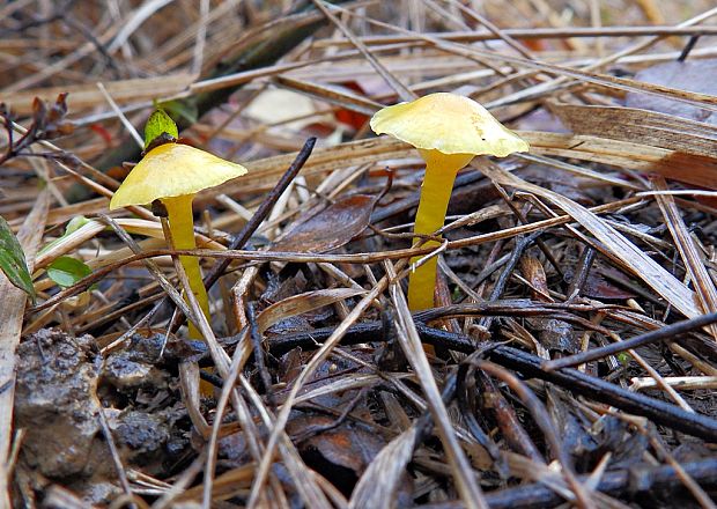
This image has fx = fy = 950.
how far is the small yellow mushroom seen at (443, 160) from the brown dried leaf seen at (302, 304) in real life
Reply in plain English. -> Around 0.033 metres.
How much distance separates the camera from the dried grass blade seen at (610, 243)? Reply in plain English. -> Around 0.159 metres.
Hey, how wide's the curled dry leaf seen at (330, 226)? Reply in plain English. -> About 0.007 metres across.
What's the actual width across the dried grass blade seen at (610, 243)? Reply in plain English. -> I'd estimate 0.004 metres.
